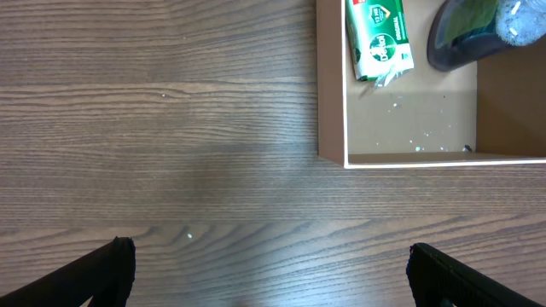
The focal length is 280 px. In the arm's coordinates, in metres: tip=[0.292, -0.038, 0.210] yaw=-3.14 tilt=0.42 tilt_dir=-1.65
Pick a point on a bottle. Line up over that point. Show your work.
Bottle: at (480, 26)
Spot straight below the gripper: (266, 176)
Offset right in the image ≈ 0.179 m
Offset up in the image ≈ 0.139 m
Image right, in the arm's axes = (cos(yaw), sin(yaw)) = (cos(-3.14), sin(-3.14)) = (-1.000, -0.002)
Image up, in the arm's axes = (-sin(yaw), cos(yaw)) = (0.002, -1.000)
Move = offset right * image right + offset up * image up = 0.179 * (-1.000, -0.002) + 0.139 * (0.002, -1.000) = (-0.179, -0.139) m
Target = tip + move = (0.292, -0.038) + (-0.179, -0.139) = (0.113, -0.177) m
Length of the move = sqrt((-0.179)^2 + (-0.139)^2) = 0.227 m
Already lined up (within 0.02 m)? 0.227 >= 0.02, so no
